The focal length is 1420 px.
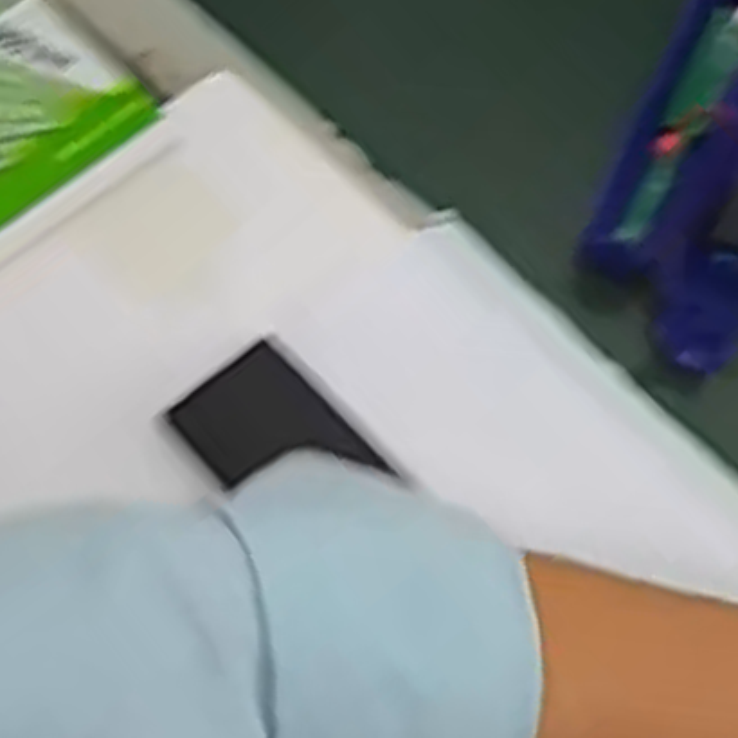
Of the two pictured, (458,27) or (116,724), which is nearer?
(116,724)

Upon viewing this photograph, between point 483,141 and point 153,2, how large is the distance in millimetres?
376

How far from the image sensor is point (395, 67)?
2.964 feet

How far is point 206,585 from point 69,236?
0.25 m

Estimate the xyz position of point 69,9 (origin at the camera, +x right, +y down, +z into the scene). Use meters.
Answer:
(-0.126, -0.152, 0.591)

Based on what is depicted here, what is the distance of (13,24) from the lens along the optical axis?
57.9 cm

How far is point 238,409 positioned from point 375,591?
0.19 m

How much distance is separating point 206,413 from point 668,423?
170 millimetres

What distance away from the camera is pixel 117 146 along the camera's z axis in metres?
0.56

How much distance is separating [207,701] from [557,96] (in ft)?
2.26

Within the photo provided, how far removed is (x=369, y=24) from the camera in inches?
34.85

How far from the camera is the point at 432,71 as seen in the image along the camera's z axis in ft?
2.99

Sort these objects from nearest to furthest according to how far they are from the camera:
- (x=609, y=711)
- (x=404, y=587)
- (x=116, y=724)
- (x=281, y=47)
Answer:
(x=116, y=724) < (x=404, y=587) < (x=609, y=711) < (x=281, y=47)

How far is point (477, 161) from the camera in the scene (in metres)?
0.95

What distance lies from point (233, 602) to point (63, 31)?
332mm

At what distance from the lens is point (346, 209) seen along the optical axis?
553 millimetres

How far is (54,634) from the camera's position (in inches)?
11.57

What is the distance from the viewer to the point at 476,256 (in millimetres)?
551

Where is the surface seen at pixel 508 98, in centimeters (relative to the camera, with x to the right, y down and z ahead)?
(9.2, -17.8, 93.4)

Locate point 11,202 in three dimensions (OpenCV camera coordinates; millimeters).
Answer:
(-138, -64, 541)

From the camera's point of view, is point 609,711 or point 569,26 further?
point 569,26

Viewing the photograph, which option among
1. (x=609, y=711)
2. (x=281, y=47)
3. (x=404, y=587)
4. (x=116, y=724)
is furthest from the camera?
(x=281, y=47)
